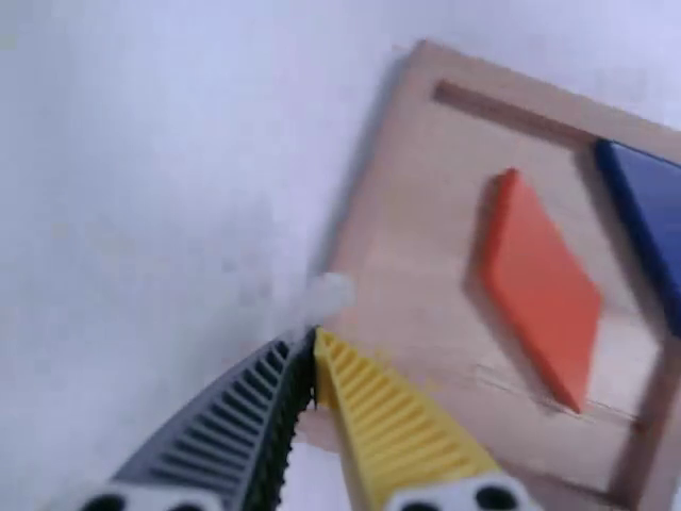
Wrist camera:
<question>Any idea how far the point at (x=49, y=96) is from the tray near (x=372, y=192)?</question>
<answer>The vector from the point at (x=49, y=96) to the tray near (x=372, y=192) has a length of 0.101 m.</answer>
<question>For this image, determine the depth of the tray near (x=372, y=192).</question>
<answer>The estimated depth of the tray near (x=372, y=192) from the camera is 0.147 m.</answer>
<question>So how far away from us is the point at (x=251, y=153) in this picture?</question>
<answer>The range from the camera to the point at (x=251, y=153) is 0.146 m.</answer>
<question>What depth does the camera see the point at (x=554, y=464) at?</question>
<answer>In this image, the depth of the point at (x=554, y=464) is roughly 0.149 m.</answer>
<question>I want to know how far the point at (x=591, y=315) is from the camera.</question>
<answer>The picture puts the point at (x=591, y=315) at a depth of 0.149 m.</answer>
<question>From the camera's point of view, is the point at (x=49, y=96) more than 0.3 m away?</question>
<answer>No.</answer>
